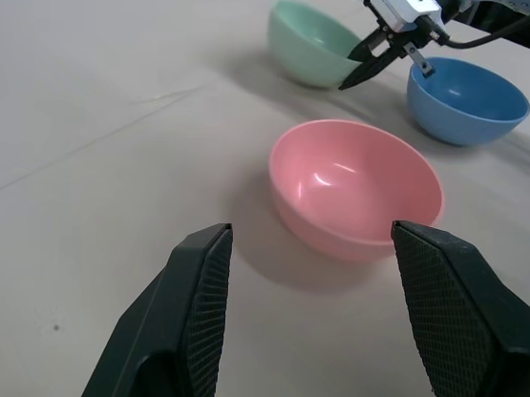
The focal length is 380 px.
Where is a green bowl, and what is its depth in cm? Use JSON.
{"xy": [309, 43], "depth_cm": 38.3}
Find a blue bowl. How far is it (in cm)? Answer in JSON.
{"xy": [468, 88], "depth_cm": 44.8}
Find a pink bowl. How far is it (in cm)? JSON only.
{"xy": [346, 178], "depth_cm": 34.0}
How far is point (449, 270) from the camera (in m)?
0.071
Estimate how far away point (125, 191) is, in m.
0.300
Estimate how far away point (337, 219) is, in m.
0.309
